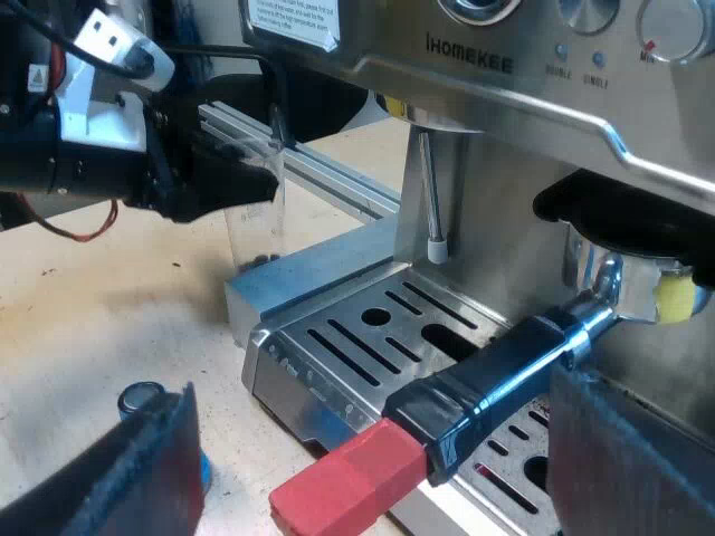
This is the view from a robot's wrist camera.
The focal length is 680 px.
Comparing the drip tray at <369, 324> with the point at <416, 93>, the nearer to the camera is the point at <416, 93>.
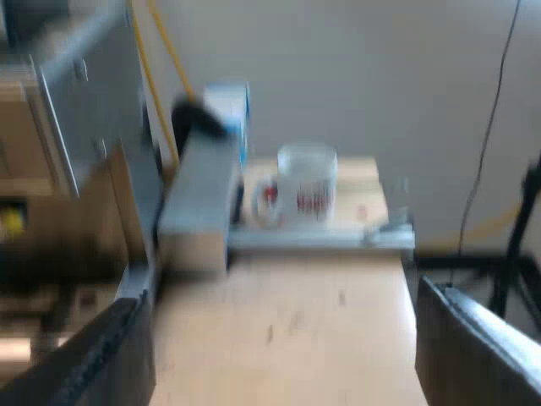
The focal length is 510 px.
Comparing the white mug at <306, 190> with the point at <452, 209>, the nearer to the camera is the white mug at <306, 190>.
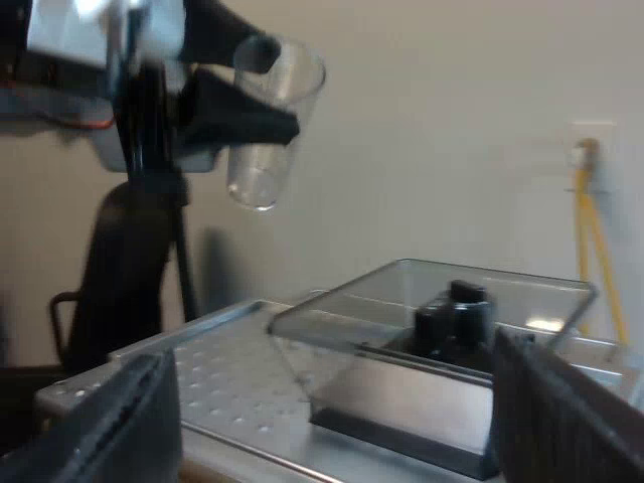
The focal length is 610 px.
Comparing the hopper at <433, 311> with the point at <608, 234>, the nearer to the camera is the hopper at <433, 311>.
